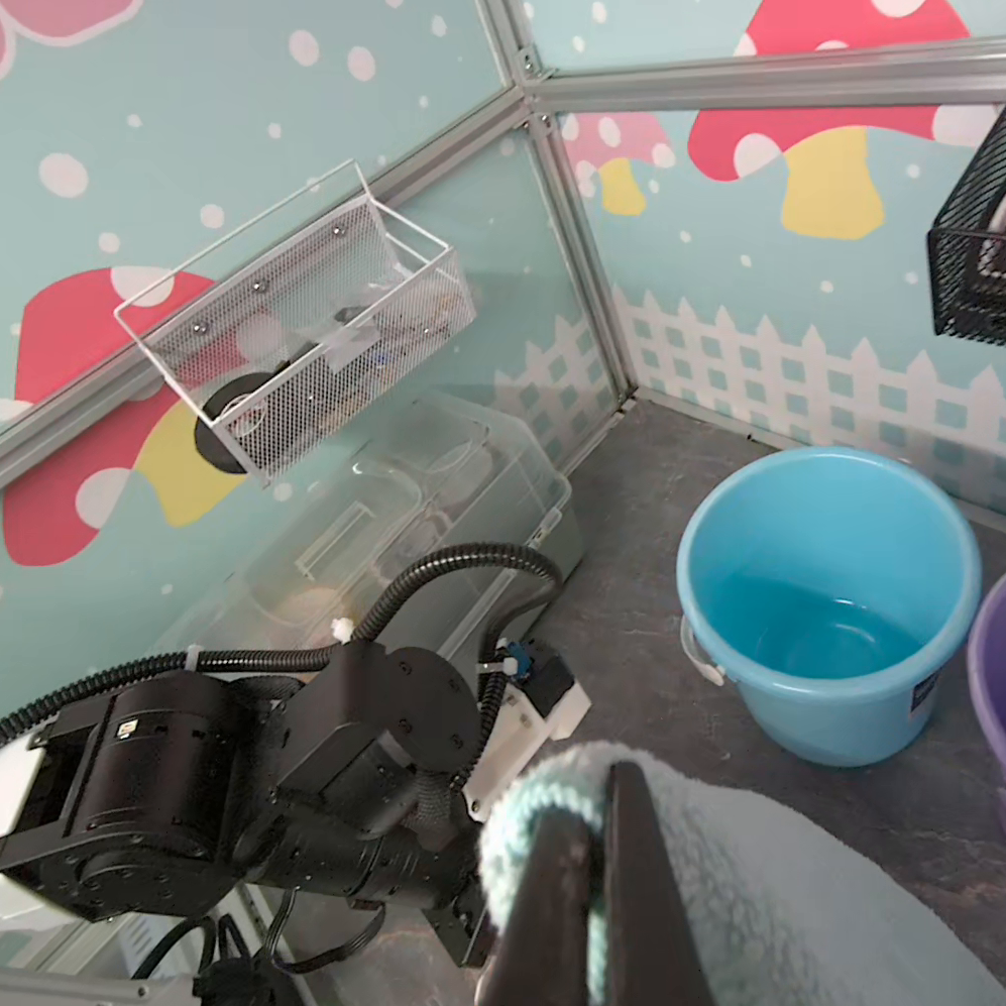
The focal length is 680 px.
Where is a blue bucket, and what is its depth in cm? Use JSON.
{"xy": [828, 558], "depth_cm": 63.8}
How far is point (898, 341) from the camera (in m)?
0.699
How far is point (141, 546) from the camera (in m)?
0.677
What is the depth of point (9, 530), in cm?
59.8
